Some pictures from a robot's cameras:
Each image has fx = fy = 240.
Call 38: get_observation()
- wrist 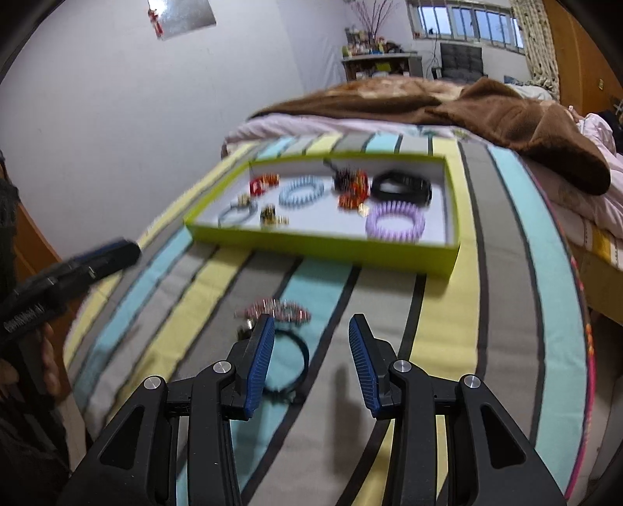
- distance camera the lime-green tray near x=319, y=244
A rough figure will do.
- 0.19m
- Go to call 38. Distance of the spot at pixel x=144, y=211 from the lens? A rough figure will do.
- 1.08m
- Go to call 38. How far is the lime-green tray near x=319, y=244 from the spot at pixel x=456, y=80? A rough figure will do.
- 2.40m
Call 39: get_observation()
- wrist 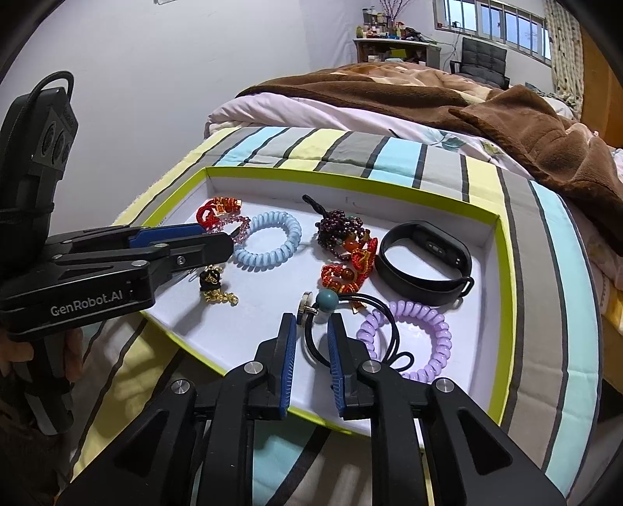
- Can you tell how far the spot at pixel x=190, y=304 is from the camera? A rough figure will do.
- 0.16m
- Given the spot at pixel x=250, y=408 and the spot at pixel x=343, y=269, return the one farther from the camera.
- the spot at pixel x=343, y=269
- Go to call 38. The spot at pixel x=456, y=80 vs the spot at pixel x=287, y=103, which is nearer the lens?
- the spot at pixel x=287, y=103
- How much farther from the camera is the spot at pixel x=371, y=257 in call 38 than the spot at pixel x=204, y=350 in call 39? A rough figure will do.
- 0.04m
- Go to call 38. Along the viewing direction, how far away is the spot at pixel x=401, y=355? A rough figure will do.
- 0.13m
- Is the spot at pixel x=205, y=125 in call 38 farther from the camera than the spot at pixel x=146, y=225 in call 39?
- yes
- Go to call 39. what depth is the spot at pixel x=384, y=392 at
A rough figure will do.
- 0.06m
